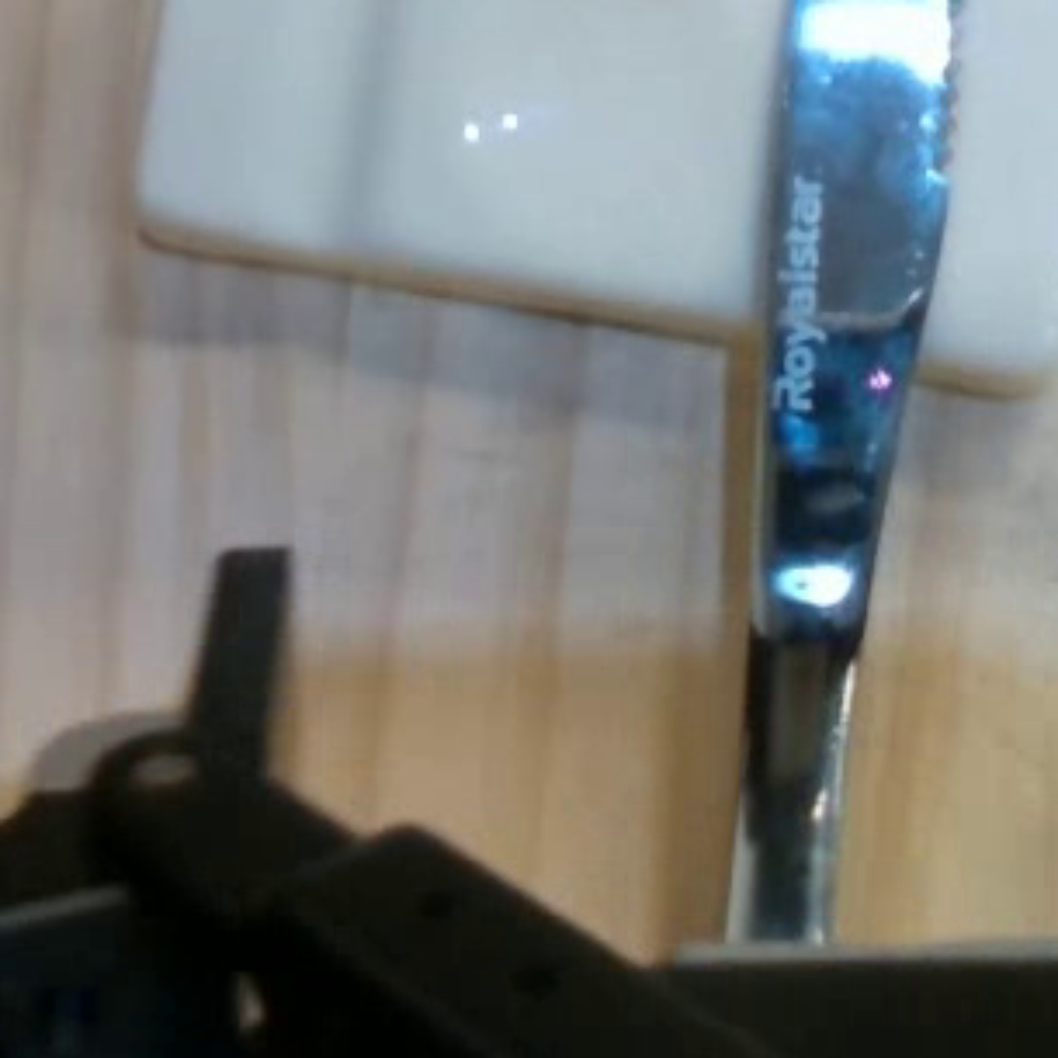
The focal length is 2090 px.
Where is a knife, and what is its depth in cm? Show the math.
Location: (865, 78)
Endpoints: (771, 214), (944, 225)
Size in pixels = √((944 − 771)² + (225 − 214)²) = 173 px
Real size ≈ 1.7 cm
Distance from the camera = focal length × real size ÷ size in pixels = 2090 × 1.7 ÷ 173 = 20.5 cm
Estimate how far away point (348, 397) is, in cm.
24.5
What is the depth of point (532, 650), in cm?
23.7
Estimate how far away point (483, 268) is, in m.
0.231
